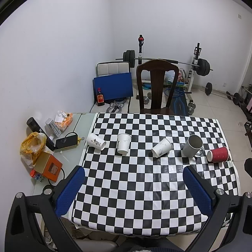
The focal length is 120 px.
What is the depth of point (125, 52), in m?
1.573
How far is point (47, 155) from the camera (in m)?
0.447
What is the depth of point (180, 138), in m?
0.632
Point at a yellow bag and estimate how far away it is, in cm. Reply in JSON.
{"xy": [32, 145], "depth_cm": 40.3}
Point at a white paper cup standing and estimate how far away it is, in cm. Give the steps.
Location: (123, 144)
Opposite edges: (122, 155), (124, 133)
Span in pixels = sqrt((124 - 122)**2 + (155 - 133)**2) = 22 px
True span ~ 10.6 cm
Distance = focal length * true span / span in pixels = 120 * 10.6 / 22 = 57.8 cm
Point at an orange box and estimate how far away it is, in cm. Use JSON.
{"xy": [49, 168], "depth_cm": 43.5}
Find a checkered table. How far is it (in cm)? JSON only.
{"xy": [142, 184], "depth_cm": 48.7}
